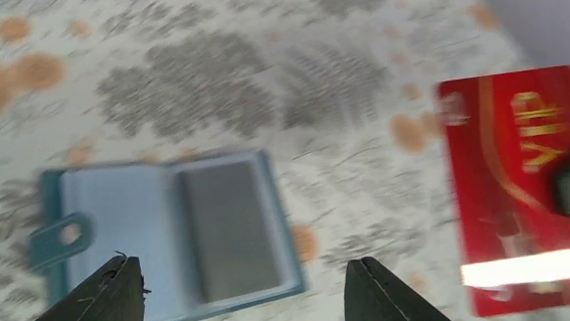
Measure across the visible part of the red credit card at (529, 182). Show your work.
Real size ≈ 8.4 cm
Edges: (515, 72), (547, 307)
Size in pixels = √((547 - 515)² + (307 - 72)²) = 237 px
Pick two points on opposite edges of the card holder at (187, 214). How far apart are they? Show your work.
Real size ≈ 15.6 cm
Edges: (30, 258), (289, 231)
Size in pixels = √((289 - 30)² + (258 - 231)²) = 260 px
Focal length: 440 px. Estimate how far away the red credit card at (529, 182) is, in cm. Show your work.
Depth = focal length × real size / size in pixels = 440 × 8.4 / 237 = 15.6 cm
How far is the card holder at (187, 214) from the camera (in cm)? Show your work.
Depth = focal length × real size / size in pixels = 440 × 15.6 / 260 = 26.4 cm
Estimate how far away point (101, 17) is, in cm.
34.3
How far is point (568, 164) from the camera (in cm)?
15.6
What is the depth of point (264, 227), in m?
0.286
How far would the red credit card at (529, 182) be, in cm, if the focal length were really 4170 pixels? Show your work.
Depth = focal length × real size / size in pixels = 4170 × 8.4 / 237 = 147.8 cm
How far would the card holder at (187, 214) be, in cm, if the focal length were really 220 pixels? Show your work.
Depth = focal length × real size / size in pixels = 220 × 15.6 / 260 = 13.2 cm
